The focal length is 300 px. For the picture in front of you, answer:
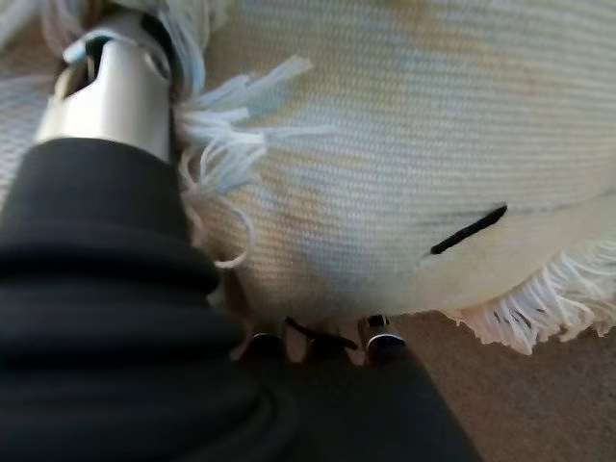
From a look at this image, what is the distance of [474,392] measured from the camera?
264 millimetres

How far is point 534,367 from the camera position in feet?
0.77
